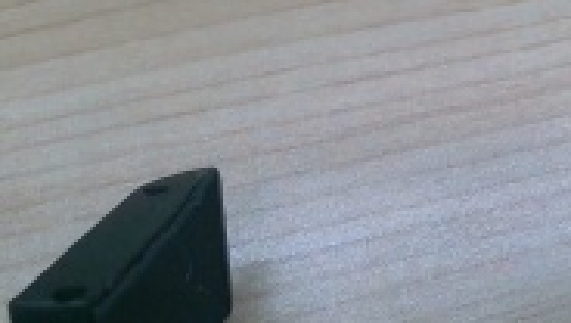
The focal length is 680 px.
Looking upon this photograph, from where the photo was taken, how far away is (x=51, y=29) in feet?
0.466

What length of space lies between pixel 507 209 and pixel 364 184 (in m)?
0.025

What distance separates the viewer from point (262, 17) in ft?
0.450

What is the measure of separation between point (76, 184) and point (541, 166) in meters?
0.081

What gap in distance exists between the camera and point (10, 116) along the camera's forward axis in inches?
5.23

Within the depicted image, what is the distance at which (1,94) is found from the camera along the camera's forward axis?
0.136m

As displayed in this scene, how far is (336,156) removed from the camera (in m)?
0.120

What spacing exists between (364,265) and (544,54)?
5.5cm

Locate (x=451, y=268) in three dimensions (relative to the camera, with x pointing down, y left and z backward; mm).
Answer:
(18, -27, -107)

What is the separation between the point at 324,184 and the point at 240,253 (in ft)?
0.060

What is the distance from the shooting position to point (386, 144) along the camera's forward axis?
12.0 centimetres

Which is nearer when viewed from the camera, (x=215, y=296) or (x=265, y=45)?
(x=215, y=296)

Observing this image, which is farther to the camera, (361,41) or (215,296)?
(361,41)

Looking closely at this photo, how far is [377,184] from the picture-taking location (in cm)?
11.6

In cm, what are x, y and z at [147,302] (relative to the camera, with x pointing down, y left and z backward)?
(1.4, 1.4, -7.2)

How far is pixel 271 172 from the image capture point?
120mm

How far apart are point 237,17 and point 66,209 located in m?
0.048

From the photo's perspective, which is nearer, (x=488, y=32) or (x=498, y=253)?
(x=498, y=253)

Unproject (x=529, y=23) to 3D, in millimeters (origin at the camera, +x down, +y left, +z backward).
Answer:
(-28, -49, -129)

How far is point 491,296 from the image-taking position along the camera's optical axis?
0.104 m

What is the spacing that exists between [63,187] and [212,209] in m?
0.046
